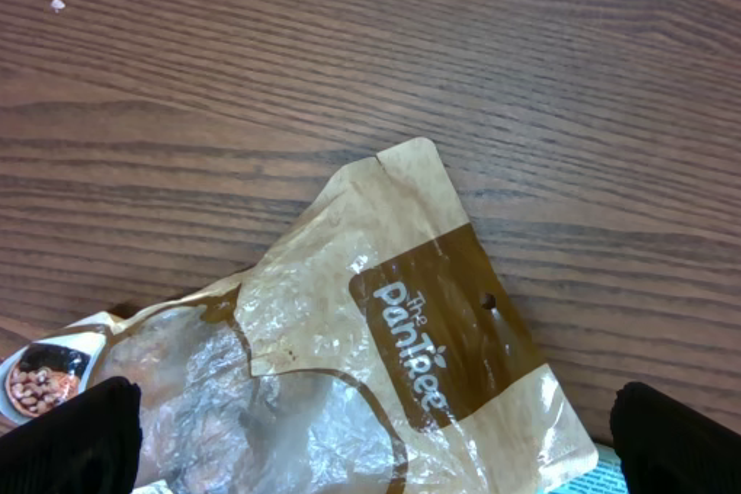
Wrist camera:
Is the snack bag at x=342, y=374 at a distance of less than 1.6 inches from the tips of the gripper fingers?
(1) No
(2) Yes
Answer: (1)
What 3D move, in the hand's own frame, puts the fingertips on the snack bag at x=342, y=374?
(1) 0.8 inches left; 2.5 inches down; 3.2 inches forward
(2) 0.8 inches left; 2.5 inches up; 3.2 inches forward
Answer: (1)
